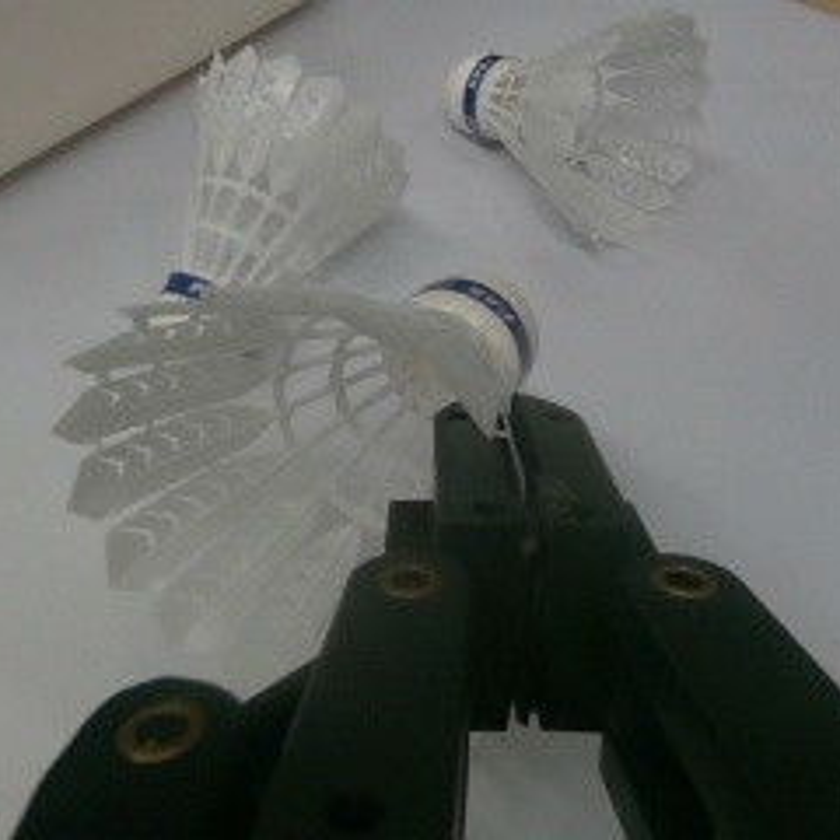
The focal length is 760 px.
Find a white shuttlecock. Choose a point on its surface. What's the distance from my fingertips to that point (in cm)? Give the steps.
Where the fingertips would meet: pixel (485, 463), depth ≈ 11.2 cm
White shuttlecock: pixel (589, 113), depth ≈ 19.8 cm
Forward = object depth − fingertip depth = 19.8 − 11.2 = 8.6 cm
Right of the fingertips ≈ 3.4 cm
Down from the fingertips ≈ -8.6 cm
Distance = √(forward² + right² + down²) = √(8.6² + 3.4² + (-8.6)²) = 12.6 cm
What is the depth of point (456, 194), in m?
0.248
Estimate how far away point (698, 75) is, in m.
0.221
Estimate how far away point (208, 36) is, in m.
0.267
